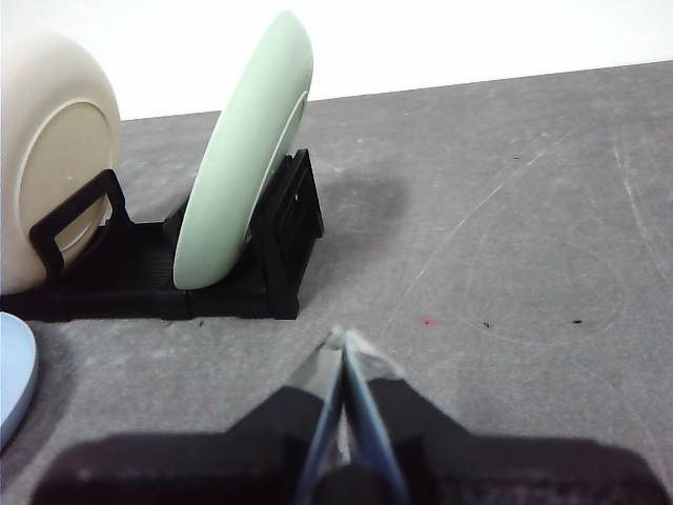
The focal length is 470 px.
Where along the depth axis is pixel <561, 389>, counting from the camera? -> 25.1 centimeters
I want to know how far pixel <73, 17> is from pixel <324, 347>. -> 84.5 centimeters
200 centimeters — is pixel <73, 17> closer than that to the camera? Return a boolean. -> true
